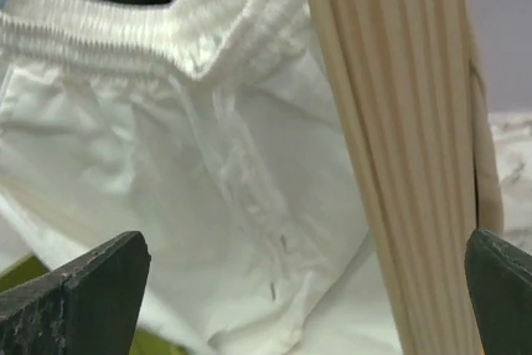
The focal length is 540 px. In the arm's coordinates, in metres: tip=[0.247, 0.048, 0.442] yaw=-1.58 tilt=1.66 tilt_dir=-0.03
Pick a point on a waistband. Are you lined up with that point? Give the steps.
Waistband: pixel (237, 20)
Spot straight below the gripper: below the image
Error right in the image ≈ -0.063 m
Error up in the image ≈ 0.219 m
Image right, in the arm's axes = (cos(yaw), sin(yaw)) = (cos(-1.58), sin(-1.58)) = (-0.009, -1.000)
Image up, in the arm's axes = (-sin(yaw), cos(yaw)) = (1.000, -0.009)
Move = error right × image right + error up × image up = -0.063 × (-0.009, -1.000) + 0.219 × (1.000, -0.009) = (0.220, 0.061) m
New position = tip + move = (0.247, 0.048) + (0.220, 0.061) = (0.467, 0.109) m
Distance to move = √(0.220² + 0.061²) = 0.228 m
Lined up (within 0.02 m)? 0.228 ≥ 0.02, so no
